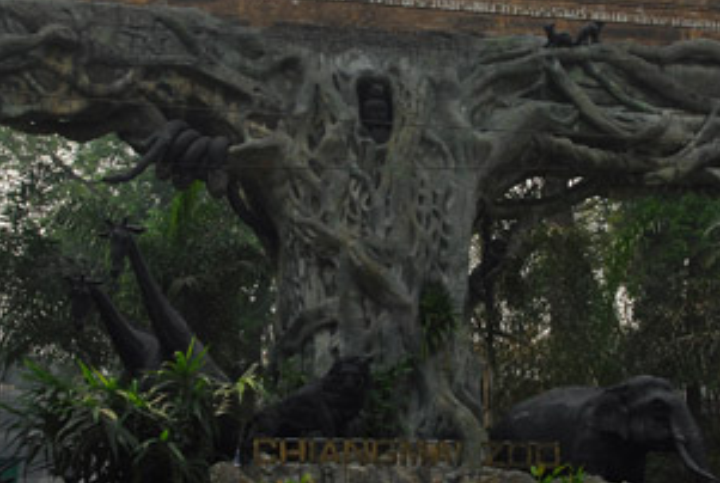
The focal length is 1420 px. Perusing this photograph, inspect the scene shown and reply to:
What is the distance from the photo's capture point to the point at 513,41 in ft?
64.1

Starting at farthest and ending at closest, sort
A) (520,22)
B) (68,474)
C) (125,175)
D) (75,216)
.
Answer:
(75,216) > (520,22) > (125,175) > (68,474)

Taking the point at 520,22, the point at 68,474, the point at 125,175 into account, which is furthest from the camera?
the point at 520,22

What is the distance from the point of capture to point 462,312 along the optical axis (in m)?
18.6

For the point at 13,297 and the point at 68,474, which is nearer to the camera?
the point at 68,474

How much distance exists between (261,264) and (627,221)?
8306 mm

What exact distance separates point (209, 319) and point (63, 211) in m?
3.20

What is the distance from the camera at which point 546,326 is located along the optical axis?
25.3 metres

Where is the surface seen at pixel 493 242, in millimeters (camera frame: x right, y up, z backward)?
(1947, -17, -20601)

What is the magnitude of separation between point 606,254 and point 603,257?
0.29 metres

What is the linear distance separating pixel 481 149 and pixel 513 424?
3.76m

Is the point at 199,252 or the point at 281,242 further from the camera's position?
the point at 199,252

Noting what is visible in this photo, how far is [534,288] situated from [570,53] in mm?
6510

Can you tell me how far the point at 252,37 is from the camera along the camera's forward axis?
61.1 feet

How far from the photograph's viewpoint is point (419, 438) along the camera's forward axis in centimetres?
1785

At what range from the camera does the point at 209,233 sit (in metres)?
23.5

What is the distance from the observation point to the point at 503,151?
19.1m

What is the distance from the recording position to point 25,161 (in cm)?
3690

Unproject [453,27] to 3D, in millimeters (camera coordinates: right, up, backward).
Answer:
(1320, 3029, -20011)

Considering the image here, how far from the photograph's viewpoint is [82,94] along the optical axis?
18.1 metres

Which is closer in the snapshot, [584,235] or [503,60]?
[503,60]

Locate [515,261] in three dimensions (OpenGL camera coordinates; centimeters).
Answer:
(246, -32, -2245)

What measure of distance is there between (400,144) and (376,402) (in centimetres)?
354
